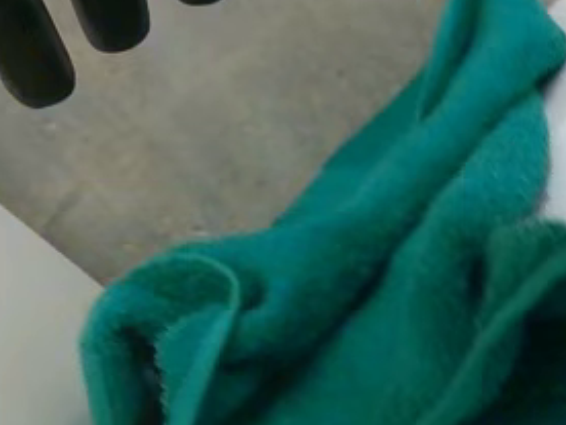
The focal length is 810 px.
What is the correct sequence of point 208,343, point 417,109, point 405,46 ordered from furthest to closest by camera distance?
point 405,46, point 417,109, point 208,343

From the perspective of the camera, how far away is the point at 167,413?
0.270 metres

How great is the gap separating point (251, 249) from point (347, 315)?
0.044m

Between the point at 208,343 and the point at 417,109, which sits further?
the point at 417,109

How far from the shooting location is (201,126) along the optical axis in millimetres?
516

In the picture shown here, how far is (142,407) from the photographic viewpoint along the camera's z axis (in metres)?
0.303

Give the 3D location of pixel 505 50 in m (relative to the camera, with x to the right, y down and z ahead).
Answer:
(0.110, -0.080, 0.399)

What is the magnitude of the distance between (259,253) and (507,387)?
121 mm

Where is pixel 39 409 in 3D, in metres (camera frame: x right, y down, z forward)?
(-0.097, 0.080, 0.327)

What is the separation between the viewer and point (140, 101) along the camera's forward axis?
510mm

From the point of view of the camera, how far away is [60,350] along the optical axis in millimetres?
391

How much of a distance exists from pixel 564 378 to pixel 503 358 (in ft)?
0.065

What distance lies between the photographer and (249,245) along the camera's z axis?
0.995ft

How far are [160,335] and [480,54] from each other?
222mm

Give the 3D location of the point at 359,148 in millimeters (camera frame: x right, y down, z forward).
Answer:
(47, -38, 488)

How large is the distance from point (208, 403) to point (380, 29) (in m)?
0.313

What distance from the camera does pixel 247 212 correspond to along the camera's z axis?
0.529 metres

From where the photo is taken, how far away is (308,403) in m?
0.267

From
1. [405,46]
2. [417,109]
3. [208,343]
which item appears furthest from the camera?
[405,46]

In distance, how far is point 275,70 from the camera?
0.513 metres
